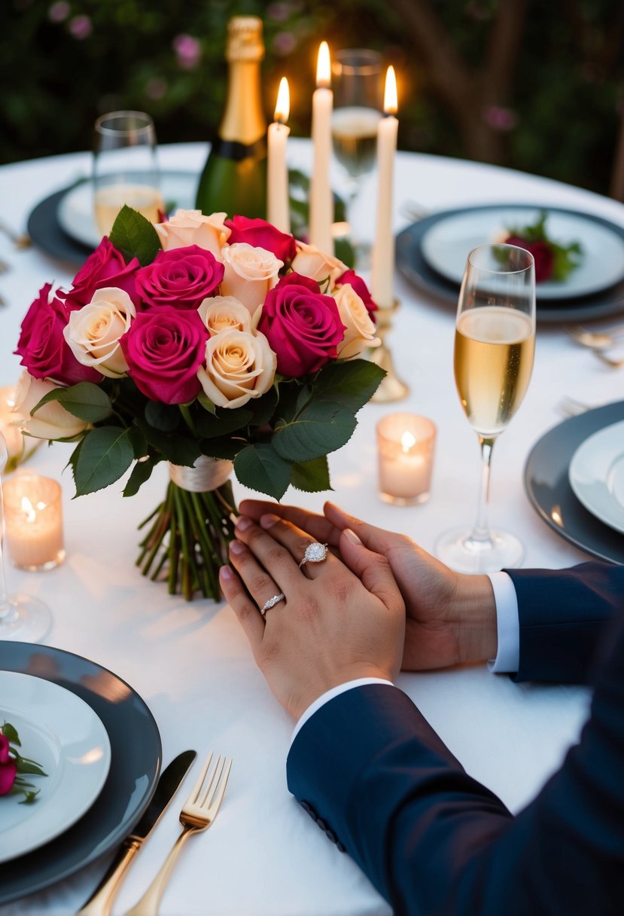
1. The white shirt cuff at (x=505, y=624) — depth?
The white shirt cuff at (x=505, y=624) sits about 1.054 m away.
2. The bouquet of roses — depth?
The bouquet of roses sits about 0.989 m away.
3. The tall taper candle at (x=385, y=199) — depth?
The tall taper candle at (x=385, y=199) sits about 1.272 m away.
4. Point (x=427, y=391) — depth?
Point (x=427, y=391) sits about 1.366 m away.
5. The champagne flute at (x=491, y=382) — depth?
The champagne flute at (x=491, y=382) sits about 1.115 m away.
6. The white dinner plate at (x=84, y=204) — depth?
The white dinner plate at (x=84, y=204) sits about 1.614 m away.
